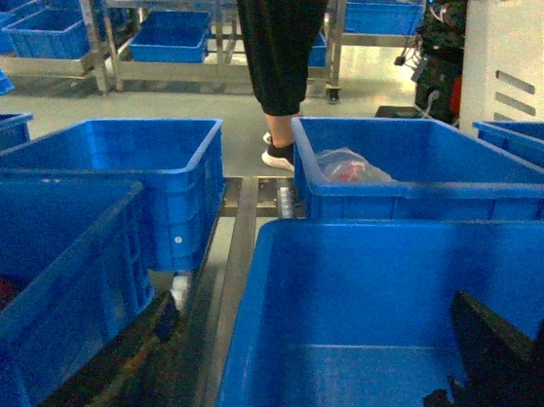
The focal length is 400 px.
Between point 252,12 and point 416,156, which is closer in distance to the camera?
point 416,156

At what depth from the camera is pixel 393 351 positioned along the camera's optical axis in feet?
1.450

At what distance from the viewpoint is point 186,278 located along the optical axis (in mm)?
596

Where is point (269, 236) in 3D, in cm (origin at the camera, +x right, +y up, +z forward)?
(-0.2, -3.1, 37.7)

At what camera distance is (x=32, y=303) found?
27.5cm

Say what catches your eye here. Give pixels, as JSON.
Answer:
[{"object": "blue box", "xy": [116, 171]}]

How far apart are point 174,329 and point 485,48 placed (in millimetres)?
1501

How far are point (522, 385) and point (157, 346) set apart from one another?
70 millimetres

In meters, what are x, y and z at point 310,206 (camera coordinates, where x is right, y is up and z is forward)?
(0.052, -0.005, 0.532)

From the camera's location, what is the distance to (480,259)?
0.401 metres

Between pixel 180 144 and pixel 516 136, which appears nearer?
pixel 516 136

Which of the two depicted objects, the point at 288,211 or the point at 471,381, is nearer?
the point at 471,381

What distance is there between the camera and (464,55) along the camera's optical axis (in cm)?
134.7

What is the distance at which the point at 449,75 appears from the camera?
1.519 m

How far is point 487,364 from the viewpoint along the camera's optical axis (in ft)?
0.259

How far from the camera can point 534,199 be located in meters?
0.511

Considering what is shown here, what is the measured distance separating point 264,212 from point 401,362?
1.861 ft

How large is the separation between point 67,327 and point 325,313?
0.832 ft
